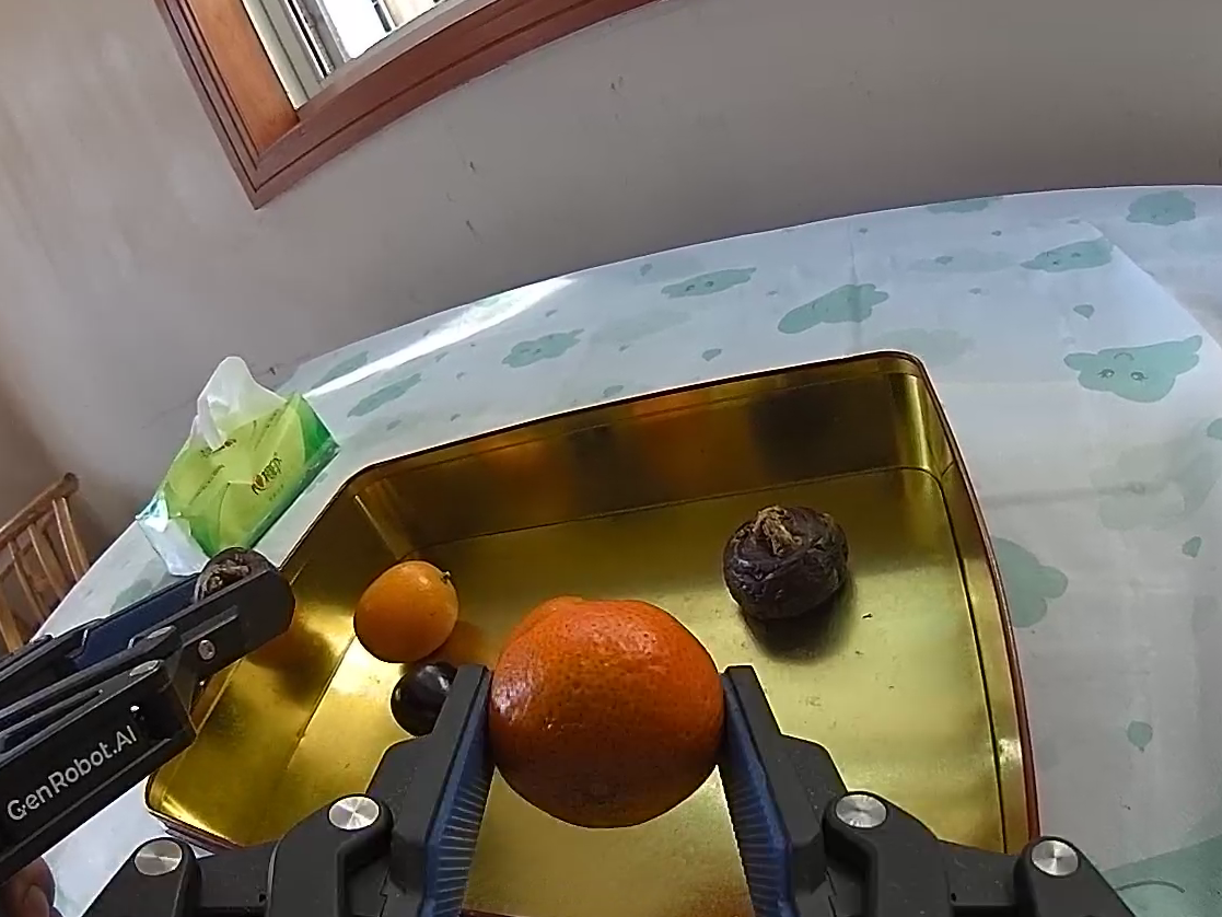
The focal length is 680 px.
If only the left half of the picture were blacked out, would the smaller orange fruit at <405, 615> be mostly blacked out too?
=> yes
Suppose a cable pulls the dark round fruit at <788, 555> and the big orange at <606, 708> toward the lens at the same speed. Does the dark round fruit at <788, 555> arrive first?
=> no
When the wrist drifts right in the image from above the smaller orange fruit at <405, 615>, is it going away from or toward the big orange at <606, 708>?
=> toward
